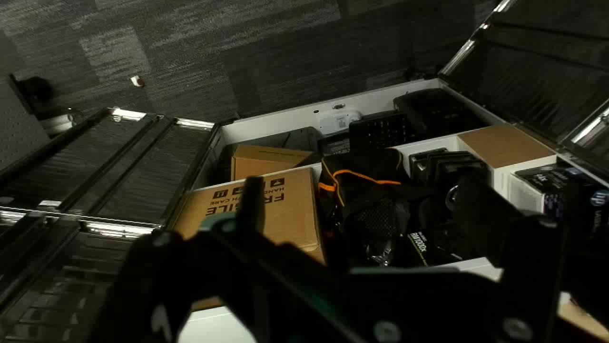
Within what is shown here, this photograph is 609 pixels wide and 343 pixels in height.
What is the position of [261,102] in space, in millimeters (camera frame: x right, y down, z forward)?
(-170, -272, 1346)

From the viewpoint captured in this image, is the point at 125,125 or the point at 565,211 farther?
the point at 125,125

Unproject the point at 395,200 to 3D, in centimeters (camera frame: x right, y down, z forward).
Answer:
(17.7, 5.5, 69.2)

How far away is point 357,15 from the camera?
3.984 ft

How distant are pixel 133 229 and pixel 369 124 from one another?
66.6 centimetres

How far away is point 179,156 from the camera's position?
39.72 inches

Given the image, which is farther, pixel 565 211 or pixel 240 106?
pixel 240 106

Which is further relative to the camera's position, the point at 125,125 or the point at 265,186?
the point at 125,125

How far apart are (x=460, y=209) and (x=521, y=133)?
754 mm

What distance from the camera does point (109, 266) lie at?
0.62 meters

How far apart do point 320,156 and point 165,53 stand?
0.72 m

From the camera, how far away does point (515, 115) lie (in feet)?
2.68

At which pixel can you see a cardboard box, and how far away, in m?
[290,214], 0.717 m

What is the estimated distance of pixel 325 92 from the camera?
1.34m

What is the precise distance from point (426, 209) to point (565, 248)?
2.113ft

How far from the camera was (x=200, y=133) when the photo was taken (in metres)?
1.18

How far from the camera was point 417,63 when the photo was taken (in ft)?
4.27

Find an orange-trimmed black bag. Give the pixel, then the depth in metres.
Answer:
(367, 200), 0.677 metres

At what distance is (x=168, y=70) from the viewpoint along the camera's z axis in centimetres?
127.9
